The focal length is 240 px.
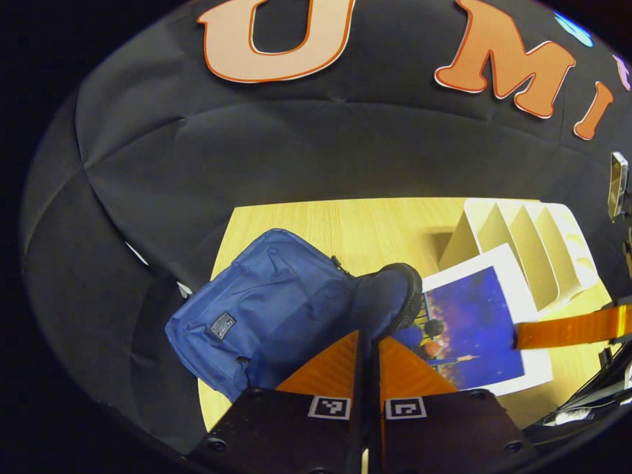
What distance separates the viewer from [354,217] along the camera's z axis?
59.0cm

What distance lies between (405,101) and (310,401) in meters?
0.50

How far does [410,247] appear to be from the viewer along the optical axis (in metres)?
0.51

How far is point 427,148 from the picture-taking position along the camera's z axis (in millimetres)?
450

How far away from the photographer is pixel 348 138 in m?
0.45

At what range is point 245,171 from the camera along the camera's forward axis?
54.1 centimetres

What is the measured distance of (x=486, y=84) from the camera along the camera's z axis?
257 millimetres

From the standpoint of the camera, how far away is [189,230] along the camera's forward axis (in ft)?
2.01

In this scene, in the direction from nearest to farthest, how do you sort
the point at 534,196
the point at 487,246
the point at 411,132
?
the point at 487,246, the point at 411,132, the point at 534,196

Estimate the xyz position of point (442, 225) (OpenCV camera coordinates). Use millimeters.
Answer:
(327, -35, 533)

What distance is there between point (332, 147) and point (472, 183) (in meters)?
0.41

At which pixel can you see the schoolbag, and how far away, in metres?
(269, 312), 0.341 metres

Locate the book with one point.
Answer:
(478, 316)

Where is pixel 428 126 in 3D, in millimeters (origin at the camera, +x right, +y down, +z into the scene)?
(225, -273, 396)

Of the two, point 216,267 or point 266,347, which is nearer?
point 266,347

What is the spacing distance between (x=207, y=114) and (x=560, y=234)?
81.4 cm

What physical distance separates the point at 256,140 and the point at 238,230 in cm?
26.9

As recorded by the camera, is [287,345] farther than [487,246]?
No

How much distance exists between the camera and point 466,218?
1.100ft
